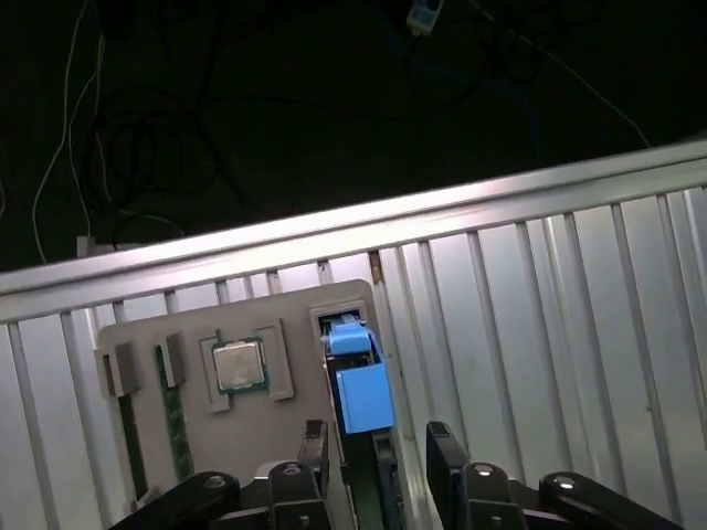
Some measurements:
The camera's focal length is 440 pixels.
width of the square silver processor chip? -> Approximately 3 cm.
